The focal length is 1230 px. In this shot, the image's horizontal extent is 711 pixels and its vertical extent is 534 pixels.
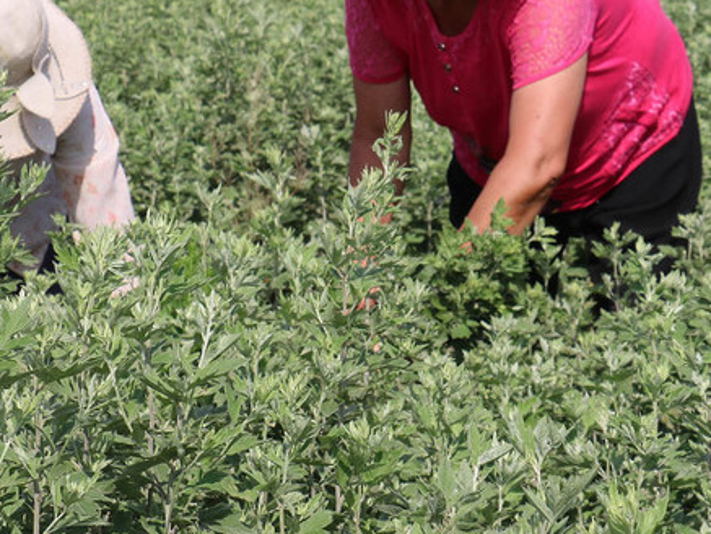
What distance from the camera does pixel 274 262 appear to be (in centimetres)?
307

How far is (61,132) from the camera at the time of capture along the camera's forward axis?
3360mm

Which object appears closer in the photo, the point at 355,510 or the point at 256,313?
the point at 355,510

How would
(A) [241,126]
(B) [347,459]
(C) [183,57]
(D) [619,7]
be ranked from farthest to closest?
(C) [183,57] > (A) [241,126] > (D) [619,7] > (B) [347,459]

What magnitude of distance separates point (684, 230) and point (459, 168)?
3.76ft

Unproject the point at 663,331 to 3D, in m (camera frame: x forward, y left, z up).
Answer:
(2.36, -0.60, -0.12)

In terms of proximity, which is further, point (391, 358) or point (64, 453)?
point (391, 358)

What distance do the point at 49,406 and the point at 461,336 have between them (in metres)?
1.46

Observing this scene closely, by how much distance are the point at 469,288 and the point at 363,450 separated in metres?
1.36

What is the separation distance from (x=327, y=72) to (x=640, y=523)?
4.51 m

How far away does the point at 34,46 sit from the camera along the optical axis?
3226 mm

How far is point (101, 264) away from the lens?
6.58 feet

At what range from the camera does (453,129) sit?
12.4 feet

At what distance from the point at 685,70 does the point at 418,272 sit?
1.06 meters

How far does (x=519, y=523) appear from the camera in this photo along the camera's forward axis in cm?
171

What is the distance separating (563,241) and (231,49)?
2.19m

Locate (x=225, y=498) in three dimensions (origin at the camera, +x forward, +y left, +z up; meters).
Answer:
(2.11, 0.21, -0.38)

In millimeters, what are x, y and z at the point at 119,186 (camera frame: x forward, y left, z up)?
(3790, 704, 247)

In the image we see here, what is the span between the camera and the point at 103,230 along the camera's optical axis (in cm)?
212

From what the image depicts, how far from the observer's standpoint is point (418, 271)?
3611 millimetres

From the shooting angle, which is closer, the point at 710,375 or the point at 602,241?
the point at 710,375

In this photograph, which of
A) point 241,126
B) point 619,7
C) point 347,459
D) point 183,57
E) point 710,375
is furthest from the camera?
point 183,57

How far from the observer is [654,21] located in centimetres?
353
